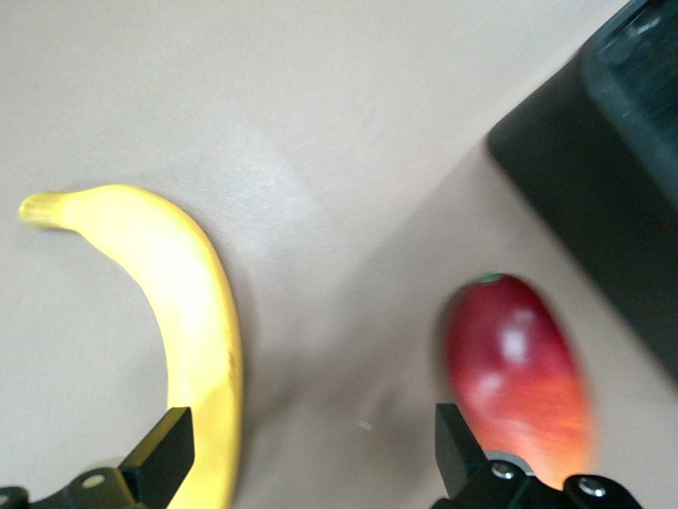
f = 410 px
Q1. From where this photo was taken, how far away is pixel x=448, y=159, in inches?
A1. Close to 9.5 in.

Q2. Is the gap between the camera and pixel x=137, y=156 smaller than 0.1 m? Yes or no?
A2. No

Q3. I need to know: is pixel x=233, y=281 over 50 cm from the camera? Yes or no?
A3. No

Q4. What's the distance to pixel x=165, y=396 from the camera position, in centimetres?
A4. 21.8 cm from the camera.

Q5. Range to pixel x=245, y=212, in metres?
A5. It's about 0.224 m away.

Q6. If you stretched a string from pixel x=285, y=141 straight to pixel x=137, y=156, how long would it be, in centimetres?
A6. It comes to 7.9 cm.

